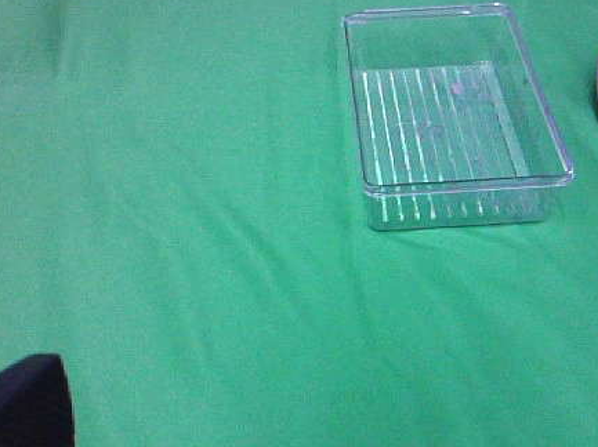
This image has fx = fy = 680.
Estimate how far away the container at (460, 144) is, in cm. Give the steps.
Physical size ≈ 14.0 cm
Edges: (357, 126), (547, 104)
Size in pixels = √((547 − 357)² + (126 − 104)²) = 191 px
Depth = focal length × physical size ÷ size in pixels = 680 × 14.0 ÷ 191 = 49.8 cm
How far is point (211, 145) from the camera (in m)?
0.512
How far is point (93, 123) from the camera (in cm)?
52.7
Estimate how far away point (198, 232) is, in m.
0.458
